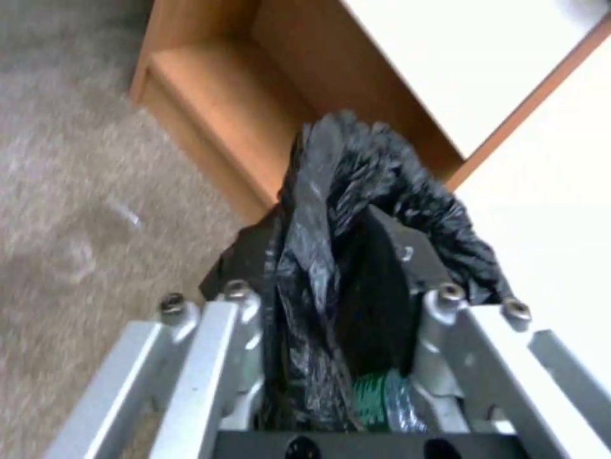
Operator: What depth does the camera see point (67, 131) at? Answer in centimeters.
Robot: About 37.2 cm
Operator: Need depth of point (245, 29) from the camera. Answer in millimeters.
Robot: About 632 mm
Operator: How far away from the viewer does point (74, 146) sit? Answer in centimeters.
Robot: About 37.0 cm
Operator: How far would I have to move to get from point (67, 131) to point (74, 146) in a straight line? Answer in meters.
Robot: About 0.018 m
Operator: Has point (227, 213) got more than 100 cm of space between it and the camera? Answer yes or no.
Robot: No
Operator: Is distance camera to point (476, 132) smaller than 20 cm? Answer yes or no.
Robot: No
